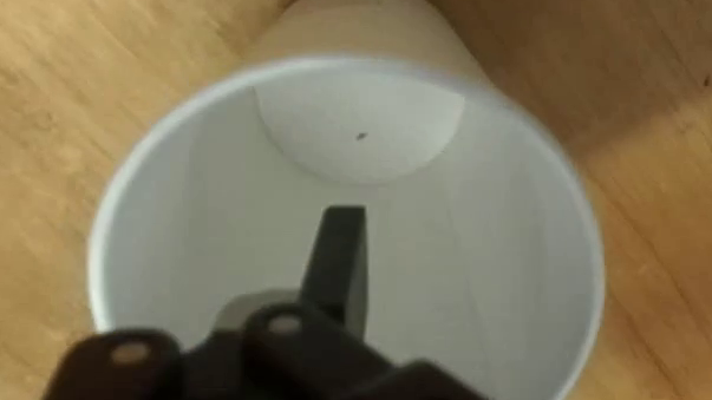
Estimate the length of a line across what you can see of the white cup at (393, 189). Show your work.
Physical size ≈ 7.5 cm
Edges: (146, 135), (600, 234)
Apparent size = sqrt((600 - 146)^2 + (234 - 135)^2) = 465 px
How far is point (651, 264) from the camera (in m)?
0.28
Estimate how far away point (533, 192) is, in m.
0.18
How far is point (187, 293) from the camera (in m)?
0.18
